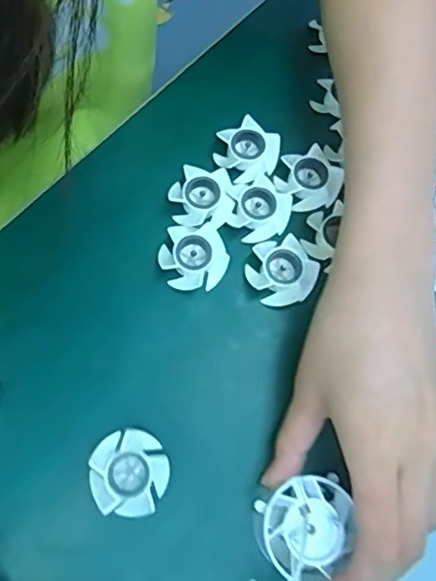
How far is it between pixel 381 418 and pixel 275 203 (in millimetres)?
152

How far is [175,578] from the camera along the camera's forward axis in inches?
13.25

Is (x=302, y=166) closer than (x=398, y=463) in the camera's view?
No

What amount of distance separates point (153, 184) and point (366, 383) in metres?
0.191

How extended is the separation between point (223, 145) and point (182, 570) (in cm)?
25.6

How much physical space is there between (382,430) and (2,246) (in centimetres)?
25.0

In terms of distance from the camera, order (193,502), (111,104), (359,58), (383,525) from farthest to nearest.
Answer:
1. (111,104)
2. (193,502)
3. (359,58)
4. (383,525)

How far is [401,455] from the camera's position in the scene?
0.265 m

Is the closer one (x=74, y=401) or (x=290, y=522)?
(x=290, y=522)

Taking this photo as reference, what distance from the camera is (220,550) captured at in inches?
13.44

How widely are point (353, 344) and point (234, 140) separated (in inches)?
6.54

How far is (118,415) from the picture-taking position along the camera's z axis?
356 mm

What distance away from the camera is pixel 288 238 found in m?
0.354

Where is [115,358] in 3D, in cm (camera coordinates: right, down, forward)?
(-6.4, 4.1, 36.2)

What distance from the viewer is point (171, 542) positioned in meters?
0.342

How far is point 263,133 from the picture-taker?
1.221 feet

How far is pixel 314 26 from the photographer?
0.406 metres

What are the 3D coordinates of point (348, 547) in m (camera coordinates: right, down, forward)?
(0.063, 0.124, 0.303)

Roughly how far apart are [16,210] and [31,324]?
13.3cm

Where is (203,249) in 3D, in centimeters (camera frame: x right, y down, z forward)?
(-0.9, -2.6, 35.3)

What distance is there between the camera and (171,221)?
0.371m

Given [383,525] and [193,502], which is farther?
[193,502]

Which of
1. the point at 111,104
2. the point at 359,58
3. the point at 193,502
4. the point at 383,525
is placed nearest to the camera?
the point at 383,525
